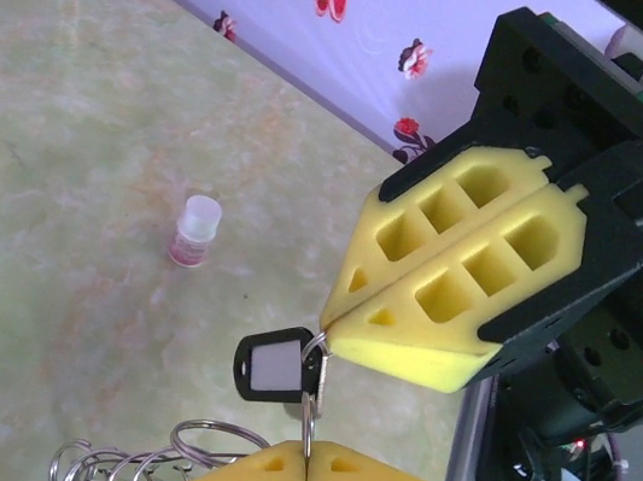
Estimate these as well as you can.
need width of the pill bottle at (x=198, y=222)
I need it in centimeters. Leave out the unit.
2.6
